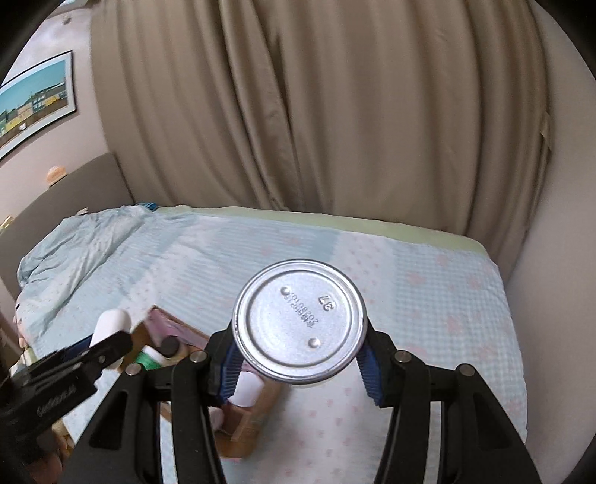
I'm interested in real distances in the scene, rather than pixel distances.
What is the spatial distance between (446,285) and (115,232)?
1.314m

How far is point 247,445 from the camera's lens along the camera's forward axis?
0.836 feet

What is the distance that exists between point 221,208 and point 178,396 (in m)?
0.974

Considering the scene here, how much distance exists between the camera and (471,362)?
0.315m

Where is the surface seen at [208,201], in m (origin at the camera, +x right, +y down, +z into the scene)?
(-0.430, -0.245, 1.017)

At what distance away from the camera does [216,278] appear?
0.604 meters

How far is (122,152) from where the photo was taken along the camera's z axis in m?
0.988

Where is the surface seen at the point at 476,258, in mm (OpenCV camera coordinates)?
(527, 17, 521)

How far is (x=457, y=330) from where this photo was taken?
37.9 cm

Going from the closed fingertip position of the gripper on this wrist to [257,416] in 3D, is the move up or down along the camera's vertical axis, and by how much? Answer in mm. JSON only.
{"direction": "down", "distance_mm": 217}

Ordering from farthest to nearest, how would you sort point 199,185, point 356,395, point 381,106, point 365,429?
1. point 199,185
2. point 381,106
3. point 356,395
4. point 365,429

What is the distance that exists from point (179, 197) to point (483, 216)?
1.394 meters

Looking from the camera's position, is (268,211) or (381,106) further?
(268,211)

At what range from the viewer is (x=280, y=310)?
9.0 centimetres

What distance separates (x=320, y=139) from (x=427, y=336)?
2.164ft

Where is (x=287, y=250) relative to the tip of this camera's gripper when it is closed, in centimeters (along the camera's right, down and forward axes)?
(-3.4, -4.4, 53.3)

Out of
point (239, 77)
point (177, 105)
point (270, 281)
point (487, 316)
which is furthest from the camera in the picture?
point (177, 105)

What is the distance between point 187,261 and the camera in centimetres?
67.8

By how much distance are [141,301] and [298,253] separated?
50.3cm

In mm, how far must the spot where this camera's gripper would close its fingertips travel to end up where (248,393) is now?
289

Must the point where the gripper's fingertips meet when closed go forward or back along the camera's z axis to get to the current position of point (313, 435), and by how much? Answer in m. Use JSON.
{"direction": "forward", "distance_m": 0.156}

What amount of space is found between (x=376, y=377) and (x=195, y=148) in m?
1.033

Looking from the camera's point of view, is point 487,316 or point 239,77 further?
point 239,77

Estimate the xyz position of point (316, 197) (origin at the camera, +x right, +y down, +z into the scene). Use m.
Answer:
(0.070, -0.218, 0.889)

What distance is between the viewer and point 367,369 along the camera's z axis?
0.277 ft

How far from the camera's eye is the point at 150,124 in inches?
33.12
